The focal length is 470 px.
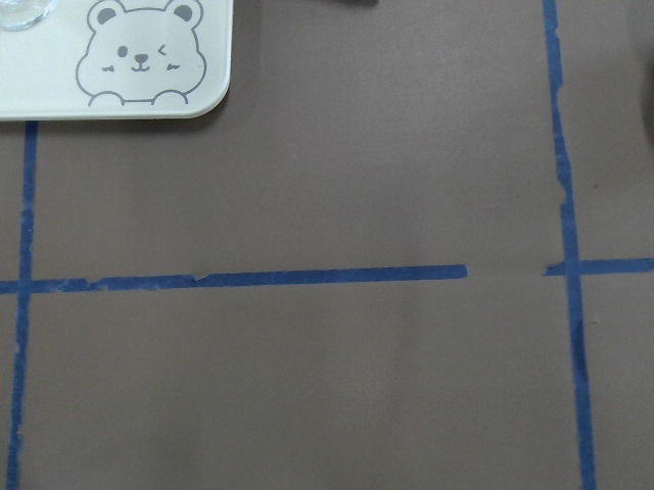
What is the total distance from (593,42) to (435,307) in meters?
0.229

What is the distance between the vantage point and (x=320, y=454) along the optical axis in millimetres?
323

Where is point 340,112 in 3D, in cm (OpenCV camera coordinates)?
(0.9, -9.8, 35.4)

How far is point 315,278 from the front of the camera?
0.339 m

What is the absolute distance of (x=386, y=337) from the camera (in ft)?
1.084

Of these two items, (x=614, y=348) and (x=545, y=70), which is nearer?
(x=614, y=348)

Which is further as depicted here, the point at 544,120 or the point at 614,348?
the point at 544,120

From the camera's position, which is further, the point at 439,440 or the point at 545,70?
the point at 545,70

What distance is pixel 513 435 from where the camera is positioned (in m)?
0.317

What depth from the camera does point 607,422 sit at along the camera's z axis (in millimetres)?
315

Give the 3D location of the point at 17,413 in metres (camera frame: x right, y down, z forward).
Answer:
(-0.224, 0.123, 0.339)

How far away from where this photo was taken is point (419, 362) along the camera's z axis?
0.327 metres

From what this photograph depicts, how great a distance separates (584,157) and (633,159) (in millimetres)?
34

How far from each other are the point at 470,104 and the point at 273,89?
0.148 meters

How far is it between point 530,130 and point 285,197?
185 millimetres

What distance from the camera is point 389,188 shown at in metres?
0.344

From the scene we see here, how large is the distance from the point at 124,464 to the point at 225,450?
0.072 meters

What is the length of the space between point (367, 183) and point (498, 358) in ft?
0.502

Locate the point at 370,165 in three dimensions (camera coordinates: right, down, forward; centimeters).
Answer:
(3.1, -5.7, 34.7)

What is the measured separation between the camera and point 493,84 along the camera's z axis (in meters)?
0.349

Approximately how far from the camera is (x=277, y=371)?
1.089ft
